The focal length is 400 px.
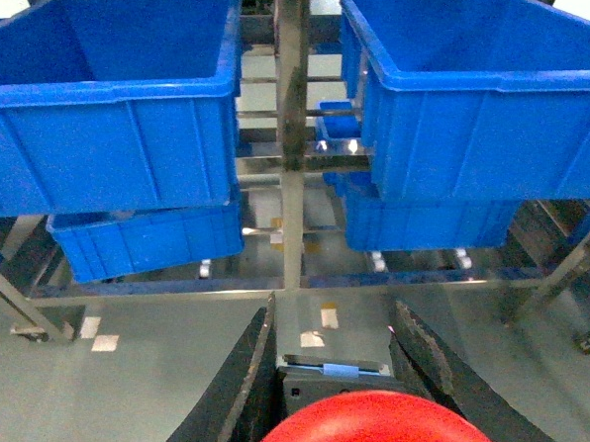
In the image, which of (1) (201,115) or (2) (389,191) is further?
(2) (389,191)

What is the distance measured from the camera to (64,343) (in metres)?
1.13

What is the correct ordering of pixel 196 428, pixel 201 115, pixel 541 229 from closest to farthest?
1. pixel 196 428
2. pixel 201 115
3. pixel 541 229

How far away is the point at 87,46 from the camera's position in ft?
2.66

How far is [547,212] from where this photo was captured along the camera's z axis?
41.61 inches

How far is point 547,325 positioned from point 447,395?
1.35m

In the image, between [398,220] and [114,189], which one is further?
[398,220]

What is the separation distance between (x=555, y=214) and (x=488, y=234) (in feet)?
0.65

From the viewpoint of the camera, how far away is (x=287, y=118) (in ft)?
1.92

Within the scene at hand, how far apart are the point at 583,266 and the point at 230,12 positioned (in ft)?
3.32

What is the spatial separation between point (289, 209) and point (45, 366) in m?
0.86

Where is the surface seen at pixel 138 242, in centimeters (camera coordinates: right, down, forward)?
(-36.0, 5.0, 91.7)

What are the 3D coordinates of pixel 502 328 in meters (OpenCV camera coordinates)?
(0.613, 0.320, 1.167)

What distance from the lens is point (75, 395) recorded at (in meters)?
1.02

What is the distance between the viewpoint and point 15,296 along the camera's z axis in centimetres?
92.1

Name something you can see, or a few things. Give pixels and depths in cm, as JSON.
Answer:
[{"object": "red button", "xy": [381, 433], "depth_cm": 6.5}]

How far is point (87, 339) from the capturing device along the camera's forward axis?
113.7 centimetres

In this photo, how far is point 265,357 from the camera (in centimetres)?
8.3
